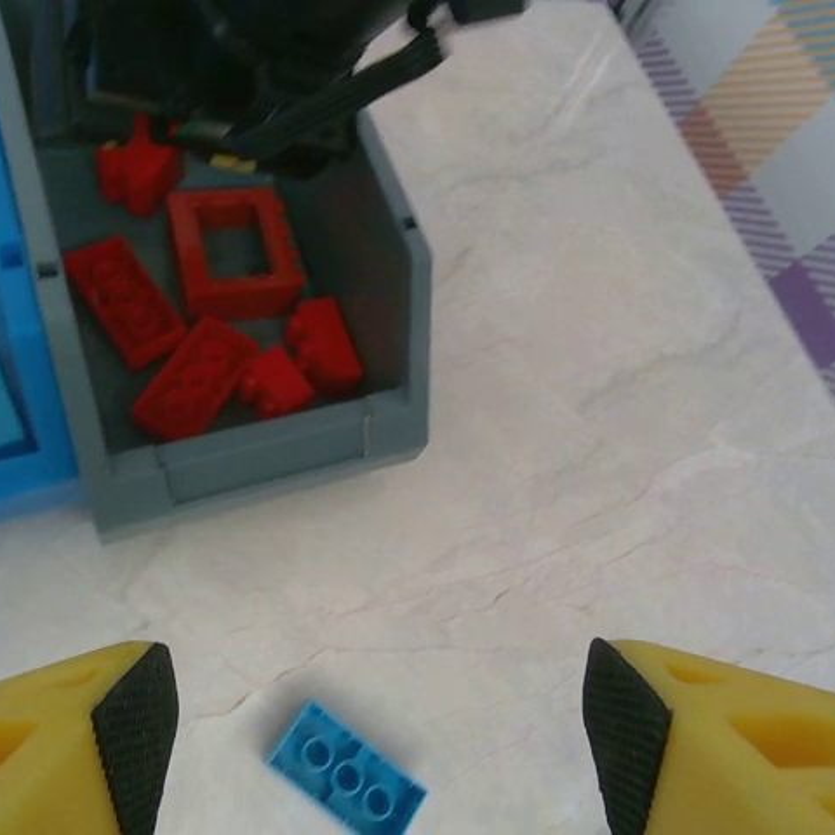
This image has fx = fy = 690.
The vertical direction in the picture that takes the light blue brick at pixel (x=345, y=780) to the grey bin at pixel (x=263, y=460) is up.
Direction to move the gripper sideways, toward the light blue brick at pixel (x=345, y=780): left.
